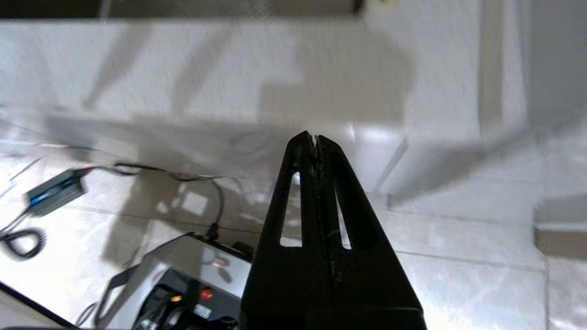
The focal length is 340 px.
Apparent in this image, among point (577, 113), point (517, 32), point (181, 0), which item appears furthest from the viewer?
point (181, 0)

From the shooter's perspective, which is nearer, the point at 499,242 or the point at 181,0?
the point at 181,0

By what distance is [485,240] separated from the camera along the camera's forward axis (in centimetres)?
105.7

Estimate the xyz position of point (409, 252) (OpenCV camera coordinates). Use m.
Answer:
(0.368, 0.277, 1.093)

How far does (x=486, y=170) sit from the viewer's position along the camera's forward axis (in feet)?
1.05

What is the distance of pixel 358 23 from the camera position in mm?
310

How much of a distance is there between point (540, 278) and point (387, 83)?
3.474 ft

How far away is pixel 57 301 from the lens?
3.987ft

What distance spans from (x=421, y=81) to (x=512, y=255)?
991mm

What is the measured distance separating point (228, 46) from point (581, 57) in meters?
0.27

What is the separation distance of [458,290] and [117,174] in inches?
48.60

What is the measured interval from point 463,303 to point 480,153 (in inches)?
36.43

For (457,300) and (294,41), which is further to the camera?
(457,300)

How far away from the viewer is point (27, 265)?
125.0 cm

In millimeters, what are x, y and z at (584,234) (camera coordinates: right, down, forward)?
(708, 170, 845)

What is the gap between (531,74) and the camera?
0.24m

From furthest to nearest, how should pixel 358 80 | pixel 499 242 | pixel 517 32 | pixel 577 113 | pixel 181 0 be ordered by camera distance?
pixel 499 242 > pixel 181 0 > pixel 358 80 > pixel 517 32 > pixel 577 113

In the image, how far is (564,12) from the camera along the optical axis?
212mm

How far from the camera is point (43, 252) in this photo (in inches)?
49.07

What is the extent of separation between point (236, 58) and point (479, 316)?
1098 millimetres

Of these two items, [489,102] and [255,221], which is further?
[255,221]

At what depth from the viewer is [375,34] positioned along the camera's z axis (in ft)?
1.00

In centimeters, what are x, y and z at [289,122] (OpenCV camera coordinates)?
(-0.4, -3.9, 30.4)
